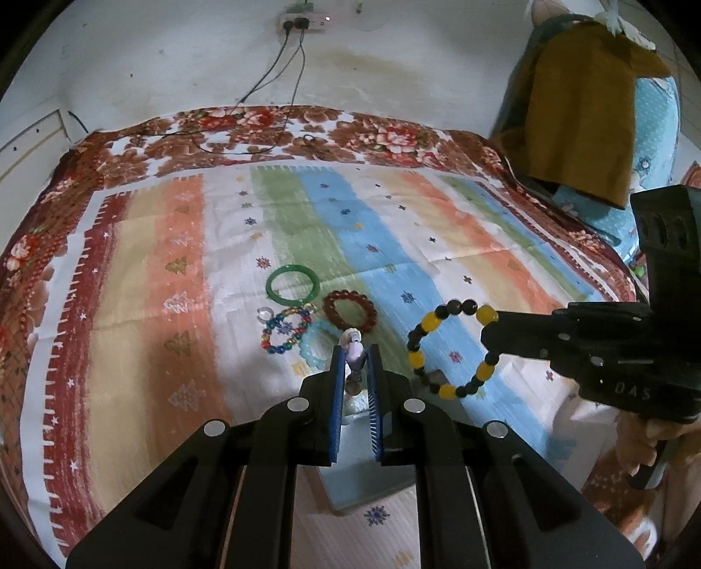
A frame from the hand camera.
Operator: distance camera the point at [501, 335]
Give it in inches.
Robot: 5.5 inches
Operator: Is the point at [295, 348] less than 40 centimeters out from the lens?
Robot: yes
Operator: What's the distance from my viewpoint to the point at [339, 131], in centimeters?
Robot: 85.9 centimeters
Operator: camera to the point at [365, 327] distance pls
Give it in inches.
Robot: 13.6 inches
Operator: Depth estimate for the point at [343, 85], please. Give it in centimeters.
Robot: 86.6 centimeters
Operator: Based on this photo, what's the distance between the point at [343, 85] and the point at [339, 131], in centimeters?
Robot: 25.5 centimeters
